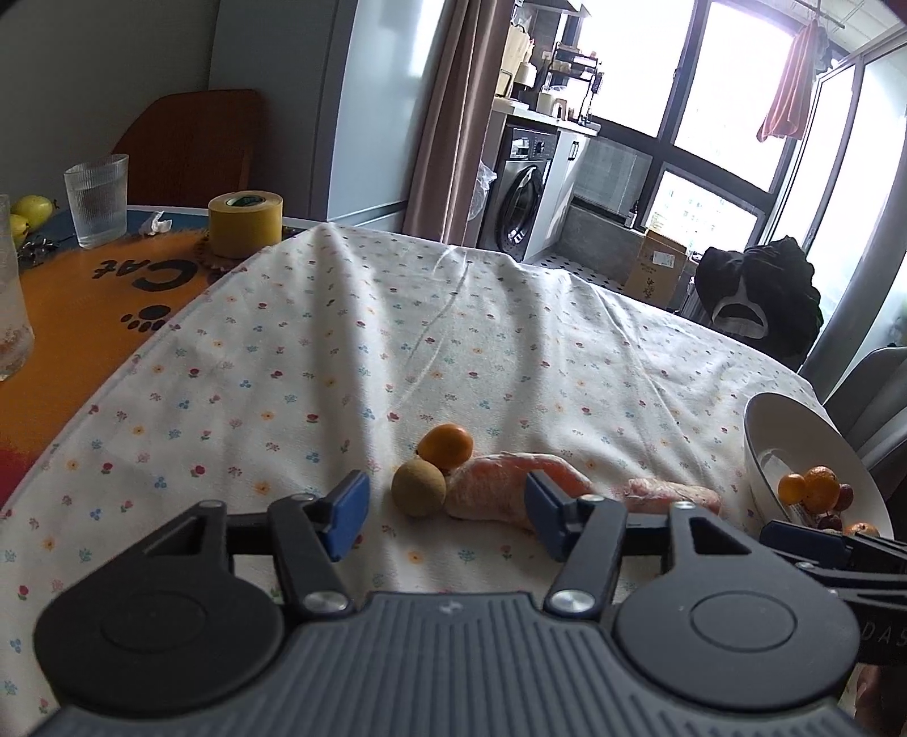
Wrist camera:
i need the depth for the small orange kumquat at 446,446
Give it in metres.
Depth: 0.219 m.

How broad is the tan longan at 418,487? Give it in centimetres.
Around 2.7 cm, I'd say.

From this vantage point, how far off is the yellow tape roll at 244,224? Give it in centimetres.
35.6 cm or so.

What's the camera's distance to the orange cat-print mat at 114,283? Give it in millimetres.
301 mm or so.

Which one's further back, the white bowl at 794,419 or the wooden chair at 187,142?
The wooden chair, it's more distant.

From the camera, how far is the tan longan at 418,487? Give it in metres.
Around 0.191 m.

